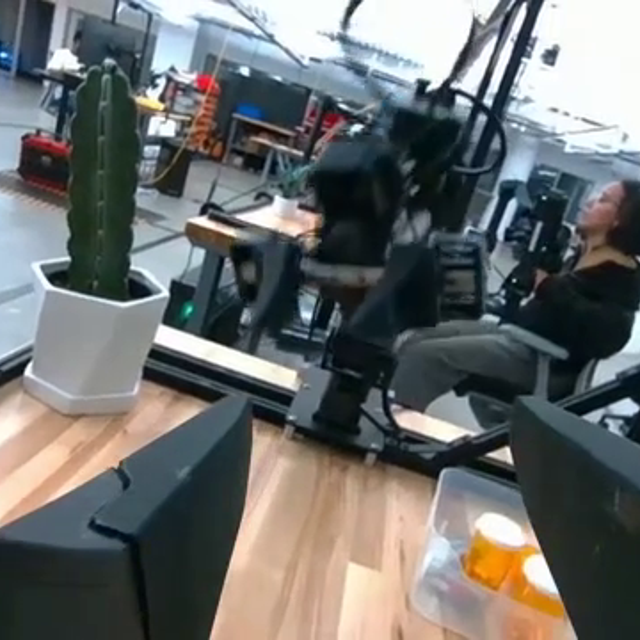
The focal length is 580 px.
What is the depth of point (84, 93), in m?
0.57
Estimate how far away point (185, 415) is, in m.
0.70
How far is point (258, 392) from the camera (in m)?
0.79
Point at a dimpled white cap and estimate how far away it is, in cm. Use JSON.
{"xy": [500, 530], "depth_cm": 53.4}
